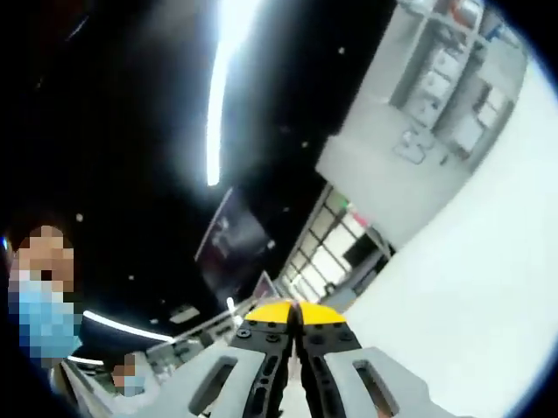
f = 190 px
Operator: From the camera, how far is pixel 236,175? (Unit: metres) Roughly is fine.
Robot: 2.6 meters
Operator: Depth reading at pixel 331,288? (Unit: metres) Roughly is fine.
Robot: 2.5 meters
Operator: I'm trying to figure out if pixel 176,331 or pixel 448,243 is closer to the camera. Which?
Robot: Pixel 448,243
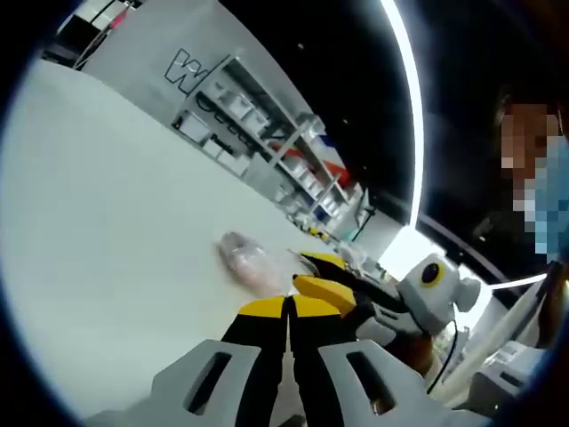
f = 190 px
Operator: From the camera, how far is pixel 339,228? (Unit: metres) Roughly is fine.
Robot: 4.6 meters
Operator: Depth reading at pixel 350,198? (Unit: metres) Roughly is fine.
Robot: 4.5 meters
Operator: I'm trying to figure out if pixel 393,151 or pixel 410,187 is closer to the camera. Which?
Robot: Pixel 393,151
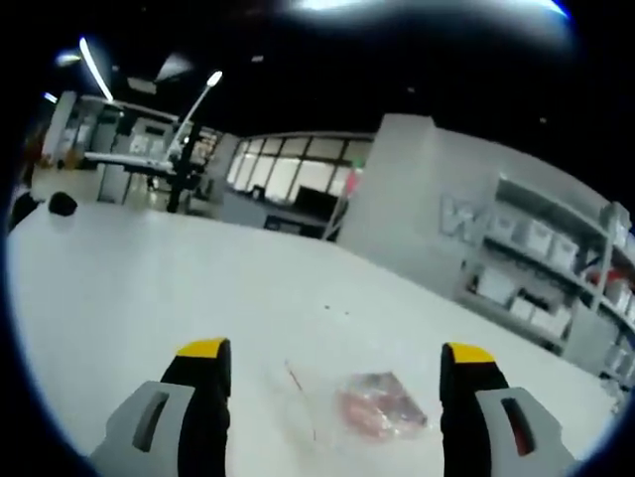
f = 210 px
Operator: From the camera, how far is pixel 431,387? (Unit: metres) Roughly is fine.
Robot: 0.2 meters
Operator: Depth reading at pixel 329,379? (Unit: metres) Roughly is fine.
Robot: 0.2 meters
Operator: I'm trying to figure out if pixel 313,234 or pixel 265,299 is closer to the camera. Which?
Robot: Pixel 265,299
